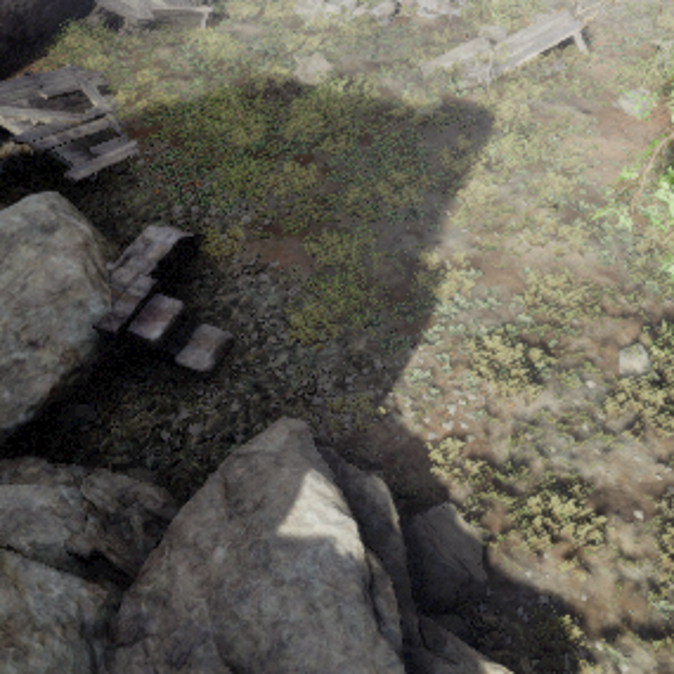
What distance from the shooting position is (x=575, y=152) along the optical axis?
1513 cm

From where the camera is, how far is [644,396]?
11.3 m

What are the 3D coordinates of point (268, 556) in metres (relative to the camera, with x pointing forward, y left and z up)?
(8.71, 0.80, -2.30)

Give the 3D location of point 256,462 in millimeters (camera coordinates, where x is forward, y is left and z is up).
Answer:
(9651, 1039, -1468)

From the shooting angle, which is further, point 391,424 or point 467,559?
point 391,424

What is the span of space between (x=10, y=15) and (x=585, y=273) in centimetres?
1697

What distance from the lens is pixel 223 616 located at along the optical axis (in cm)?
822

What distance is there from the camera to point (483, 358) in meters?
12.0

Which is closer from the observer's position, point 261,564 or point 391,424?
point 261,564

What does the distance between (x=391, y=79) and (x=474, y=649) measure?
12891 mm

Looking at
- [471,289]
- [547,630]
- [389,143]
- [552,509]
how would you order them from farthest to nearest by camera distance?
[389,143] → [471,289] → [552,509] → [547,630]

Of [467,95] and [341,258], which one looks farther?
[467,95]

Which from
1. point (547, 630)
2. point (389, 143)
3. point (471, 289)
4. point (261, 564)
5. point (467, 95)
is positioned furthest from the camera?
point (467, 95)

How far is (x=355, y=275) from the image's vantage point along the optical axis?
13405 mm

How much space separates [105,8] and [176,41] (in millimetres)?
3565

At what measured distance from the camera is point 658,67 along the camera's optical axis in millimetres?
16048

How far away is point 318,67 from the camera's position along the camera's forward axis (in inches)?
706

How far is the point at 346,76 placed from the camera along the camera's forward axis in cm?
1657

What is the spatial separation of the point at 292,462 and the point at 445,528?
2149mm

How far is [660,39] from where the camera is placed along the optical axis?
17714mm

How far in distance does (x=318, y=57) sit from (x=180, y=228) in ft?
21.4

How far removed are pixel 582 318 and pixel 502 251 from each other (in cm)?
185

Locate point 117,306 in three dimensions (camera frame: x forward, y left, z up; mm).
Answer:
(12069, 3604, 520)
